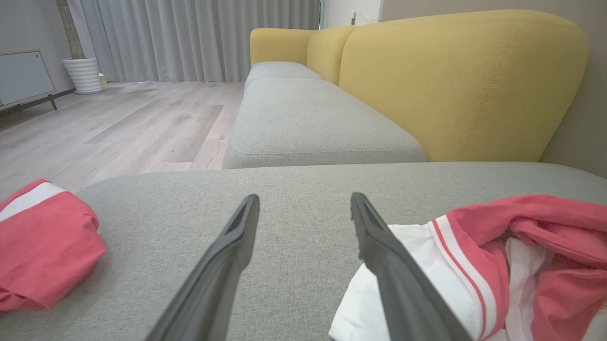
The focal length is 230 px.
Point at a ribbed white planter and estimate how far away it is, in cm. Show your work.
Location: (85, 73)
Edge pixels: (71, 78), (98, 72)
Size in pixels = sqrt((98 - 71)^2 + (78 - 72)^2) = 28 px
Physical size: about 28.7 cm
Distance = focal length * physical size / size in pixels = 230 * 28.7 / 28 = 235.8 cm
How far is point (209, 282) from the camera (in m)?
0.065
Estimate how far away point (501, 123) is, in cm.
55.6
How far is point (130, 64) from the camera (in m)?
3.158
